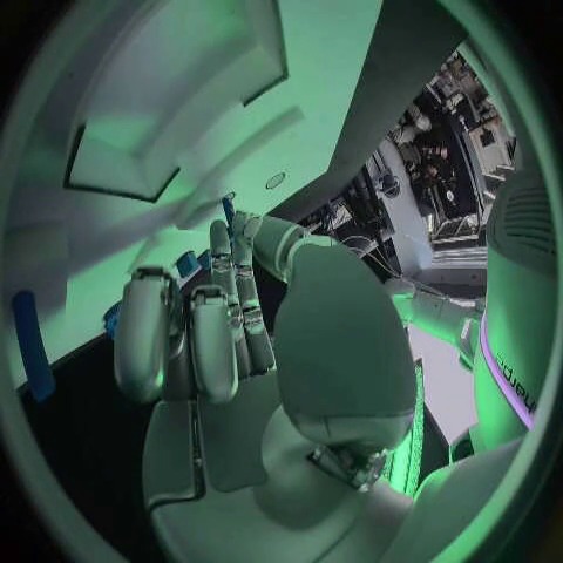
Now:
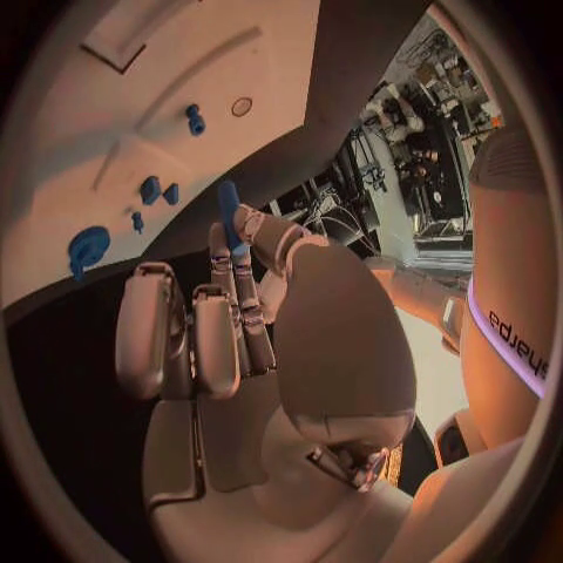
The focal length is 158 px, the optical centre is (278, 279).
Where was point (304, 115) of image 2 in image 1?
[328, 164]
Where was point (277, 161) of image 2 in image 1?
[299, 202]
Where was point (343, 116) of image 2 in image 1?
[363, 154]
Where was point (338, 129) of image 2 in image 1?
[357, 164]
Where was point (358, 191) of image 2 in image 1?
[375, 213]
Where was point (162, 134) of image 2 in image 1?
[199, 222]
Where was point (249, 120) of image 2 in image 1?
[281, 187]
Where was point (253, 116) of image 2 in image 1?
[285, 183]
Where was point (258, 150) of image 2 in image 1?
[284, 202]
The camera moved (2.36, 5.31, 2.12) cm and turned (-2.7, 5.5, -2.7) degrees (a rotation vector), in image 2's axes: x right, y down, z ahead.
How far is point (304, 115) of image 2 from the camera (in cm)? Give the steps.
In image 1: (328, 164)
Lens distortion: too large to triangulate
Depth ≈ 18.5 cm
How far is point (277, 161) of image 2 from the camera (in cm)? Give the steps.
In image 1: (299, 202)
Lens distortion: too large to triangulate
Depth ≈ 29.4 cm
